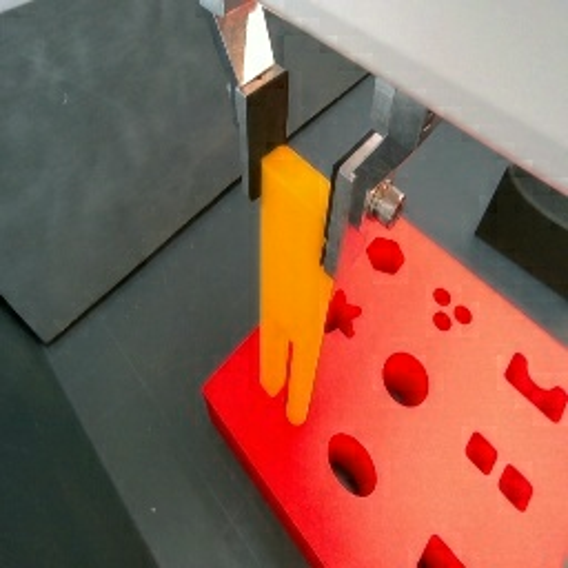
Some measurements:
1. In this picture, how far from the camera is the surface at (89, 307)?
36.5 cm
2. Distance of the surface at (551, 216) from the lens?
35.0 cm
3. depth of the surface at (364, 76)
57.8 cm
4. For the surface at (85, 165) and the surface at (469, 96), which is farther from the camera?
The surface at (85, 165)
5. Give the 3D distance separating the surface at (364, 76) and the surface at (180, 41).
31.7 cm
